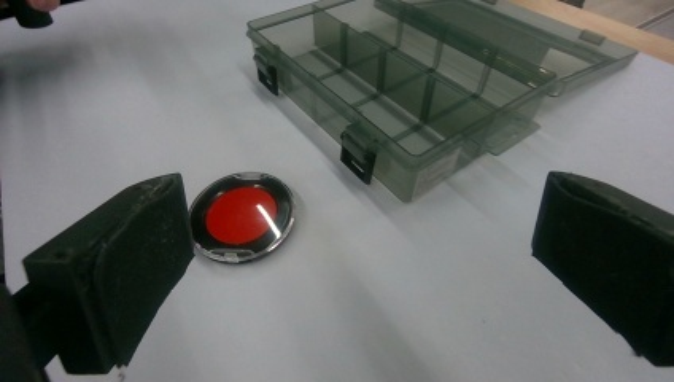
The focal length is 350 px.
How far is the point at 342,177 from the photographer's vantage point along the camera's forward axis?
8.80 inches

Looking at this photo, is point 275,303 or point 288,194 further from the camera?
point 288,194

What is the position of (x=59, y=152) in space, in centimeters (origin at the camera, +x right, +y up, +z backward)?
(-19.9, 2.8, -24.6)

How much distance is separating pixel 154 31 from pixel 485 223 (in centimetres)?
37.7

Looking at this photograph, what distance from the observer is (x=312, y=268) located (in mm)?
182

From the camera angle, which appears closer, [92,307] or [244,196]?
[92,307]

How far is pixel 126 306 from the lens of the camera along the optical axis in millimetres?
63

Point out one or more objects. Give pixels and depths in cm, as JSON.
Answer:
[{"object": "round red disc", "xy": [242, 217], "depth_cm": 19.7}, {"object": "white table", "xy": [444, 303], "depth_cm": 16.8}]

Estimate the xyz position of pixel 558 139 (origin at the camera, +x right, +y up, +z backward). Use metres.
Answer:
(0.158, 0.036, -0.244)

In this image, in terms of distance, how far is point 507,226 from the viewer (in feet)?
0.65

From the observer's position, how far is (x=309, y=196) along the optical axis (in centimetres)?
21.4

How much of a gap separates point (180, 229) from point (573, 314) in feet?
0.58

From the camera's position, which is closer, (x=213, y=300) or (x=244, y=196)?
(x=213, y=300)

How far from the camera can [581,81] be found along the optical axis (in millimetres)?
288

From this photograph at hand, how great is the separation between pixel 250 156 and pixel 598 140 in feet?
0.80

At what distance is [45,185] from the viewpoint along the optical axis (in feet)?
0.74

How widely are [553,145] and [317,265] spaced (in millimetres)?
186

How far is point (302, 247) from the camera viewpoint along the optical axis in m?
0.19
